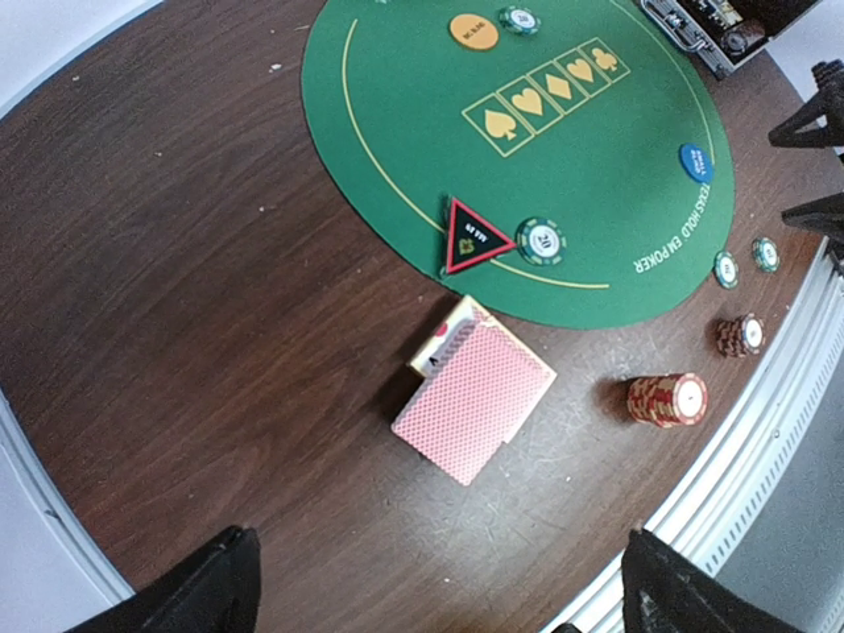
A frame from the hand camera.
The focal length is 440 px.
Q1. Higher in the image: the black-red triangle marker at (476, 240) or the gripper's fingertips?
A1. the black-red triangle marker at (476, 240)

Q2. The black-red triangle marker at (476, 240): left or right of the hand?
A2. right

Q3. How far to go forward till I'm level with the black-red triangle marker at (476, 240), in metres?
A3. 0.266

